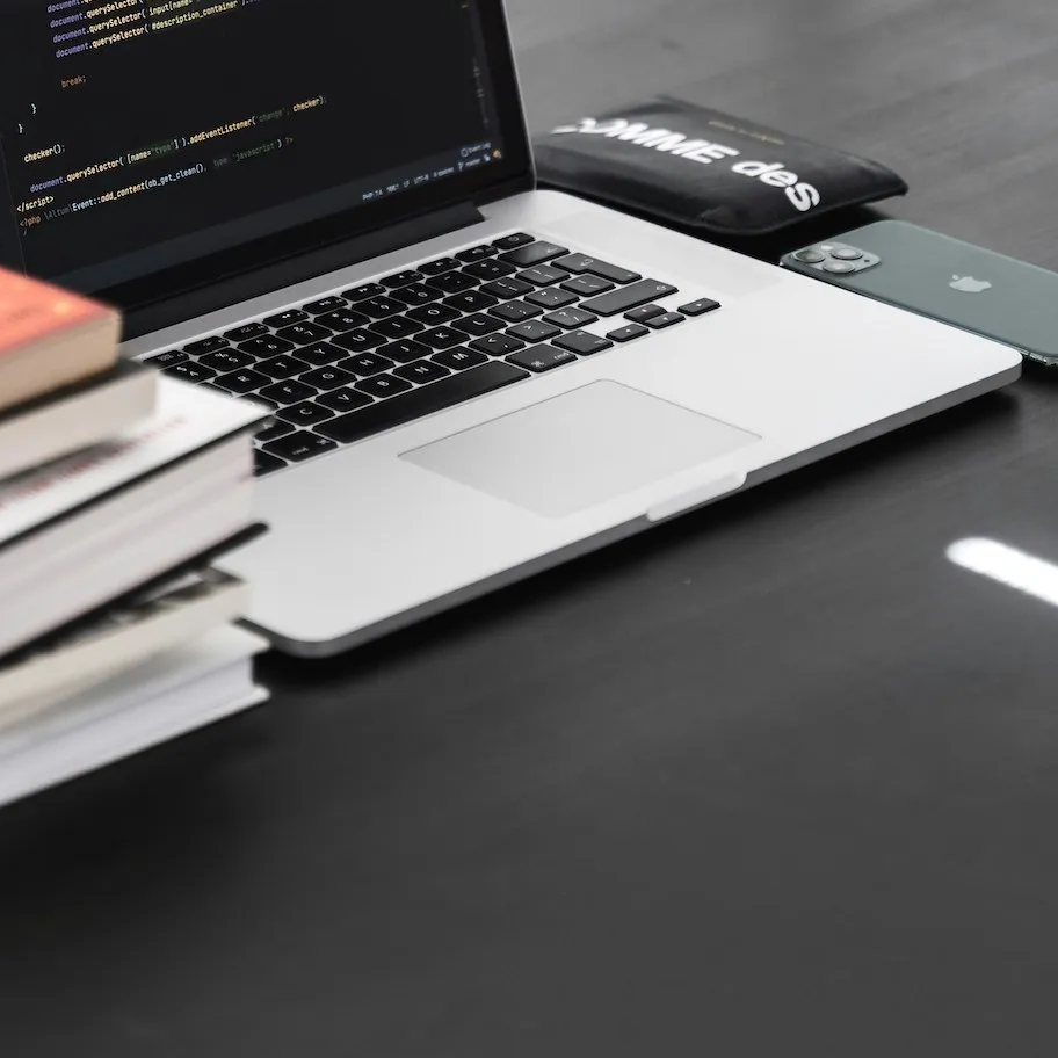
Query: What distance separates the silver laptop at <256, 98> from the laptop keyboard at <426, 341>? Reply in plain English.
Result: Looks like 0.11m.
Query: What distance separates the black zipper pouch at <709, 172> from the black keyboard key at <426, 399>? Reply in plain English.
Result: Looks like 0.21m.
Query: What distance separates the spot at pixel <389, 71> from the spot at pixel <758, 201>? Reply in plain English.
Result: Looks like 0.15m.
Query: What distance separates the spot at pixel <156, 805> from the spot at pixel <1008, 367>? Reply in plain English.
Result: Looks like 0.38m.
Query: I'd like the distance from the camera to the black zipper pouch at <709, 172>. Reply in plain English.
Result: That's 1.72m.
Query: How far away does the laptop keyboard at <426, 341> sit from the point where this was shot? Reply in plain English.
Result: The depth is 1.59m.
